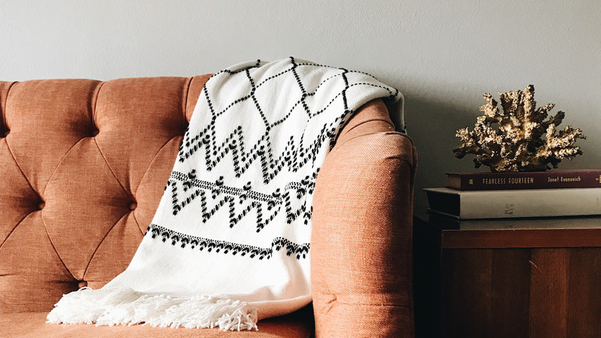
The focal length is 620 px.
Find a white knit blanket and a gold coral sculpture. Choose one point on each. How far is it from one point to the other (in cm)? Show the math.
White knit blanket: pixel (236, 203), depth ≈ 96.2 cm
Gold coral sculpture: pixel (518, 134), depth ≈ 96.5 cm
Gap across the image ≈ 45.3 cm
Depth gap = 96.5 - 96.2 = 0.3 cm
Total distance = √(gap across the image² + depth gap²) = √(45.3² + 0.3²) = 45.3 cm
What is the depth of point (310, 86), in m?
1.02
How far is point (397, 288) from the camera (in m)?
0.68
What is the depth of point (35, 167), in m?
1.03
